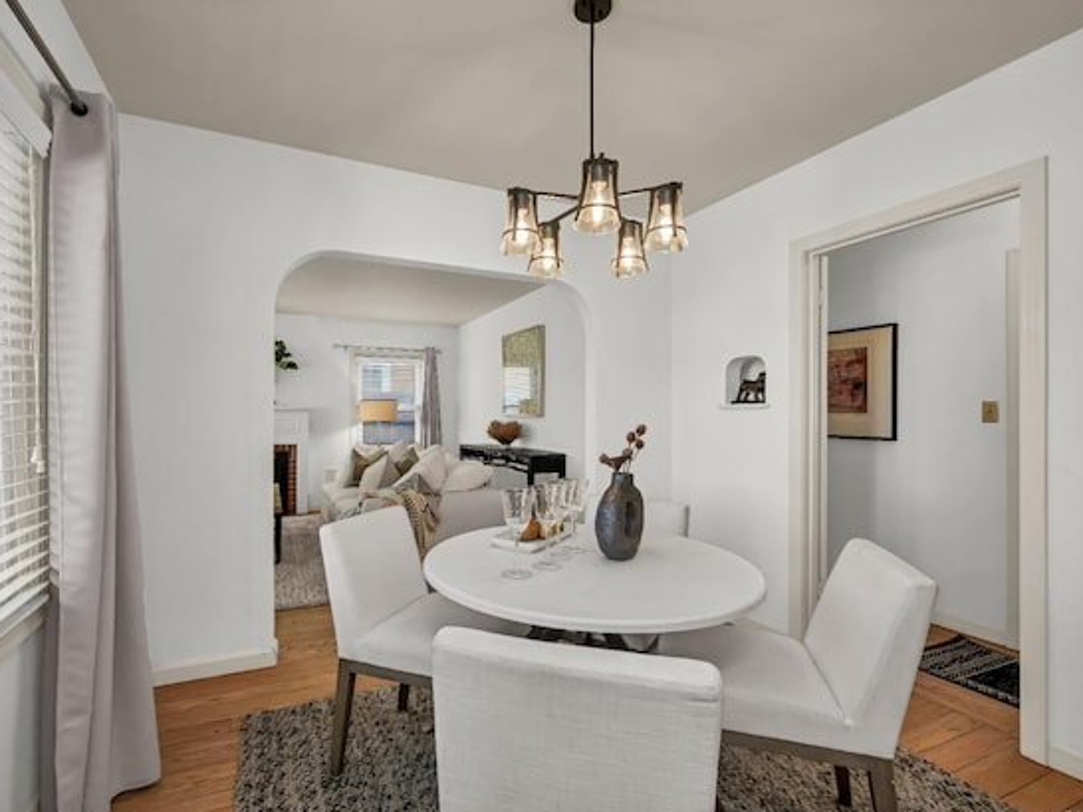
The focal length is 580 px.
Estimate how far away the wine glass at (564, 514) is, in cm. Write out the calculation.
Endpoints: (565, 478), (564, 541)
Real span ~ 22.8 cm
Apparent span = sqrt((565 - 564)**2 + (541 - 478)**2) = 63 px
Depth = focal length * real span / apparent span = 580 * 22.8 / 63 = 209.9 cm
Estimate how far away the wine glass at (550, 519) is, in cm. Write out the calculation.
Endpoints: (546, 482), (550, 548)
Real span ~ 23.5 cm
Apparent span = sqrt((550 - 546)**2 + (548 - 482)**2) = 66 px
Depth = focal length * real span / apparent span = 580 * 23.5 / 66 = 206.5 cm
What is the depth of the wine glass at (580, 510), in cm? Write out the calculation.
Endpoints: (582, 477), (580, 543)
Real span ~ 24.2 cm
Apparent span = sqrt((582 - 580)**2 + (543 - 477)**2) = 66 px
Depth = focal length * real span / apparent span = 580 * 24.2 / 66 = 212.7 cm
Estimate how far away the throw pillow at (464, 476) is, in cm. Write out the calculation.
Endpoints: (445, 478), (491, 476)
Real span ~ 33.9 cm
Apparent span = sqrt((491 - 445)**2 + (478 - 476)**2) = 46 px
Depth = focal length * real span / apparent span = 580 * 33.9 / 46 = 427.4 cm
